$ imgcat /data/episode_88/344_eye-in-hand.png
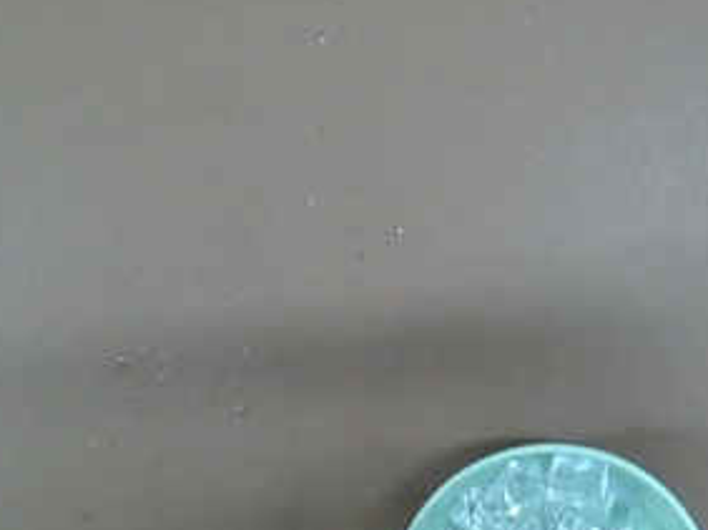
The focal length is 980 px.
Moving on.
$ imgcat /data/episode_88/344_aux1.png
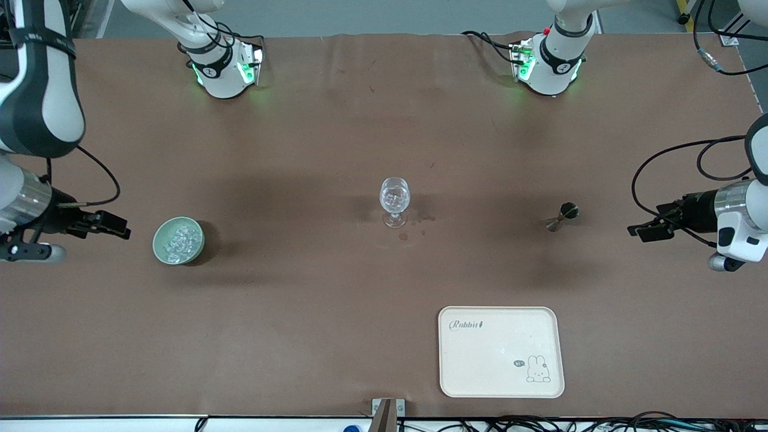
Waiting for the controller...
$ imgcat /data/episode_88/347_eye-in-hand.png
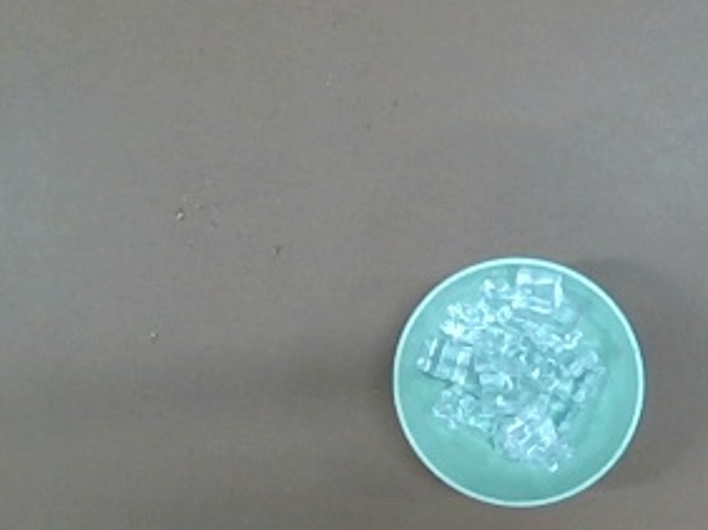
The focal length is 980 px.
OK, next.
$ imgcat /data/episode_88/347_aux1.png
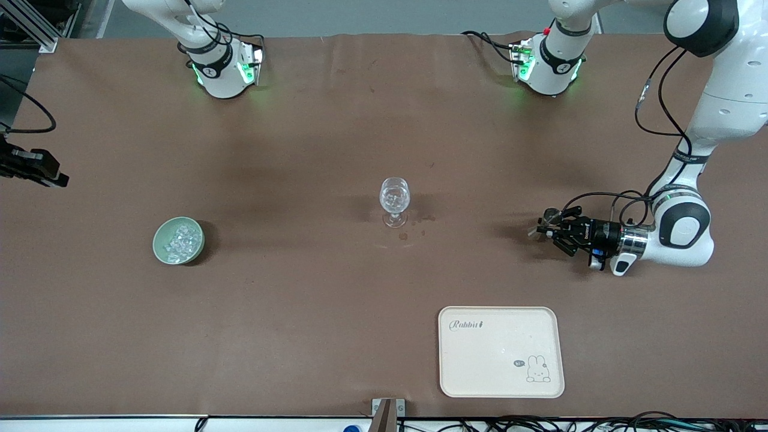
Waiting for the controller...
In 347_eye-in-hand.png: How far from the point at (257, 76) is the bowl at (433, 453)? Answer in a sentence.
The straight-line distance between the bowl at (433, 453) and the point at (257, 76) is 9.4 inches.
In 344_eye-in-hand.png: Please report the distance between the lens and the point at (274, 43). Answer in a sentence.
The distance from the camera to the point at (274, 43) is 18.1 inches.
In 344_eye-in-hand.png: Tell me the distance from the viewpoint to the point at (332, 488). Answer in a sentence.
The range from the camera to the point at (332, 488) is 18.0 inches.
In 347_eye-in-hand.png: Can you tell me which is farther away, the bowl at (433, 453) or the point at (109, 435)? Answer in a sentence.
Of the bowl at (433, 453) and the point at (109, 435), the more remote from the camera is the point at (109, 435).
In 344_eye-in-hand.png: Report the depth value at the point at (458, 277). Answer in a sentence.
The point at (458, 277) is at a depth of 17.4 inches.
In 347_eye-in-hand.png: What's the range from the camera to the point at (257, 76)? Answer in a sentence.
The distance between the camera and the point at (257, 76) comes out to 23.3 inches.
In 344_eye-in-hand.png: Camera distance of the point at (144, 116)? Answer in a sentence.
Along the camera's viewing axis, the point at (144, 116) is 18.7 inches out.
